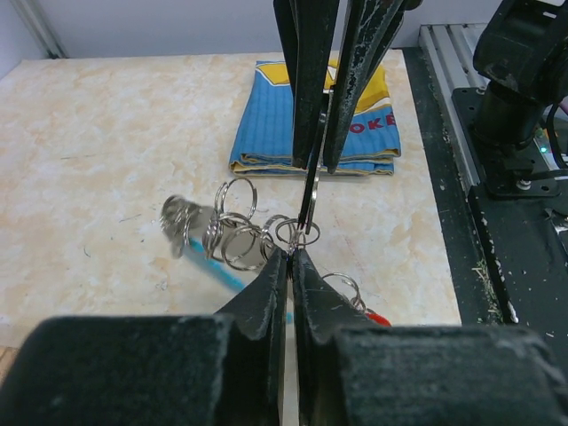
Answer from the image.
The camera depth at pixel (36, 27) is 66.4 centimeters.
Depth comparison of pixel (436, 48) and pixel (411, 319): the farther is pixel (436, 48).
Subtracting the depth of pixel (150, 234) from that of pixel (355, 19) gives -26.9 centimeters.
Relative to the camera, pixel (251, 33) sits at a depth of 64.7 centimeters.
